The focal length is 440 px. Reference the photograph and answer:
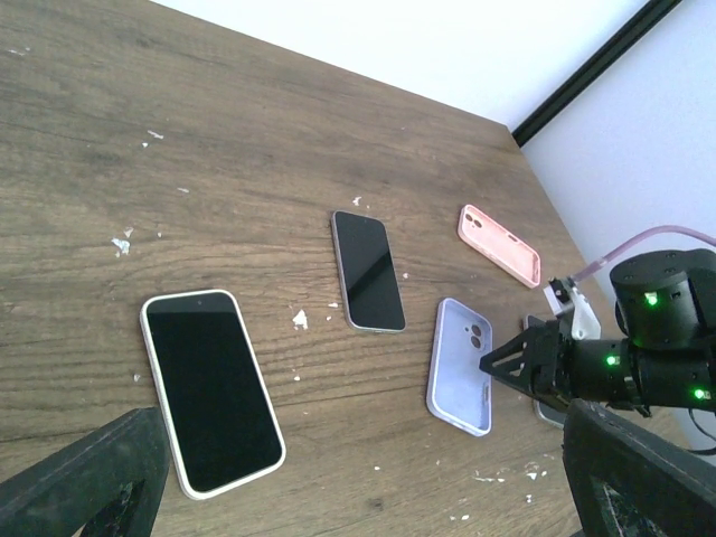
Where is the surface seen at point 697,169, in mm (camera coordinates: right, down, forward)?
(554, -170, 716)

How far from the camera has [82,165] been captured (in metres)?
0.375

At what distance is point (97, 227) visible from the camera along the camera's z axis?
35.4 centimetres

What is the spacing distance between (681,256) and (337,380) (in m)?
0.295

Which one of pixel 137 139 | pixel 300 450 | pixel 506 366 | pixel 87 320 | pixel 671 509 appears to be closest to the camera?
pixel 671 509

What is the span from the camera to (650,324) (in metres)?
0.331

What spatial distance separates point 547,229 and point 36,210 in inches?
29.27

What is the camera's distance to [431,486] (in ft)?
1.281

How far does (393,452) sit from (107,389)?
0.771ft

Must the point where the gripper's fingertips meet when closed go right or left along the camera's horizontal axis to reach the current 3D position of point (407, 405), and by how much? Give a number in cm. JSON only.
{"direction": "right", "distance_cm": 4.3}

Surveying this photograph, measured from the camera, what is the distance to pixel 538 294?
65.9 cm

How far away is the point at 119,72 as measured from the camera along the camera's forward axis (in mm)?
452

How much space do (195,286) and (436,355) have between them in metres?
0.255

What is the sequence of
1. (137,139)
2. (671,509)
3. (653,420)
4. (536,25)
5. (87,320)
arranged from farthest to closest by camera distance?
(536,25)
(653,420)
(137,139)
(87,320)
(671,509)

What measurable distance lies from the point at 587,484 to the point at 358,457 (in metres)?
0.310

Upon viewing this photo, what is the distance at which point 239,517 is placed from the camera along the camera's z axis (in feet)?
0.982

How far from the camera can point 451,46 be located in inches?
28.99

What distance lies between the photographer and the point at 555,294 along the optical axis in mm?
445

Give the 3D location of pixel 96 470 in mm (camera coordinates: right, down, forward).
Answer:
(-43, 32, 71)

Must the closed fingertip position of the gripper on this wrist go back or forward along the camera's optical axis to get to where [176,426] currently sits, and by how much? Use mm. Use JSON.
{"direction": "forward", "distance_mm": 202}

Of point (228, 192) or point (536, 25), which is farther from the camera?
point (536, 25)

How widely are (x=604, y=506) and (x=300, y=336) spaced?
337 millimetres

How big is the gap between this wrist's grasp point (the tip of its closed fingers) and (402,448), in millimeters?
327

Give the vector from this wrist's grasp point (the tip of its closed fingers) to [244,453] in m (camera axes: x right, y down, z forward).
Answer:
(-0.085, 0.095, 0.216)

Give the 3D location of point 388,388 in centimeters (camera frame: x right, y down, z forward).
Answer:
(2.5, 11.2, 42.3)

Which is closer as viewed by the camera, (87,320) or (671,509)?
(671,509)

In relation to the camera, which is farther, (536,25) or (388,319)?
(536,25)
